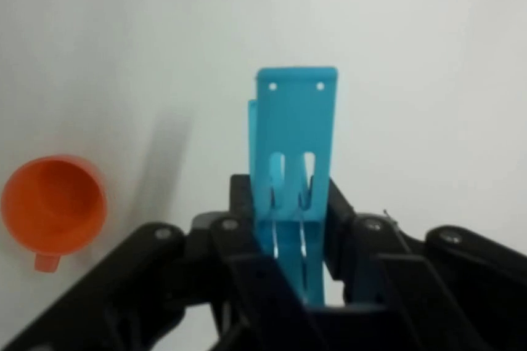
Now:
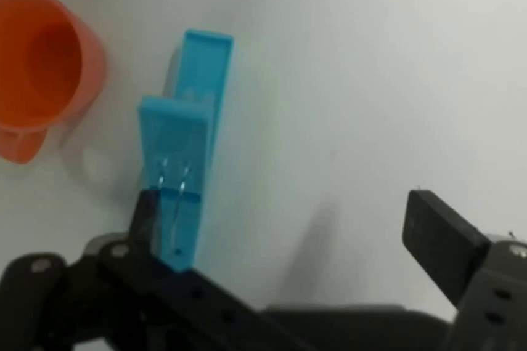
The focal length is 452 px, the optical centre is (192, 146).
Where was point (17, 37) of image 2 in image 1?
[35, 180]
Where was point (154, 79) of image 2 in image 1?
[139, 190]
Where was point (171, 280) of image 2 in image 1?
on the gripper
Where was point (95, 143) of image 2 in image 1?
[99, 240]
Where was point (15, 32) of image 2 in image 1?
[35, 177]
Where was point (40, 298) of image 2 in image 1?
on the gripper
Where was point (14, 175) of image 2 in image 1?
[35, 273]
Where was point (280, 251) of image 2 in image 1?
hidden
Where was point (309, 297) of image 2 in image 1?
hidden
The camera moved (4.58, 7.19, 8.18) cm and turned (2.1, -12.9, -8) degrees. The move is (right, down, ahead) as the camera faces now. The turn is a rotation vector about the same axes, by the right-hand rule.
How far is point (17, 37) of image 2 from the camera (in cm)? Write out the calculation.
In image 1: (35, 180)
Lens distortion: small
With the camera's turn undone = (35, 180) rotated by (-2.1, 12.9, 8) degrees = (138, 180)
Shift in y = 180 − 37 = 143 px
Pixels from centre = 180 − 146 = 34 px
Depth = (focal length × move down − pixels from centre × move ahead) / shift = (452 × 7.19 − 34 × 8.18) / 143 = (3249.88 − 278.12) / 143 = 2971.76 / 143 = 20.8 cm
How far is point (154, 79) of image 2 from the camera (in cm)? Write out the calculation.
In image 1: (139, 190)
Lens distortion: small
With the camera's turn undone = (139, 190) rotated by (-2.1, 12.9, 8) degrees = (234, 206)
Shift in y = 206 − 79 = 127 px
Pixels from centre = 206 − 146 = 60 px
Depth = (focal length × move down − pixels from centre × move ahead) / shift = (452 × 7.19 − 60 × 8.18) / 127 = (3249.88 − 490.8) / 127 = 2759.08 / 127 = 21.7 cm
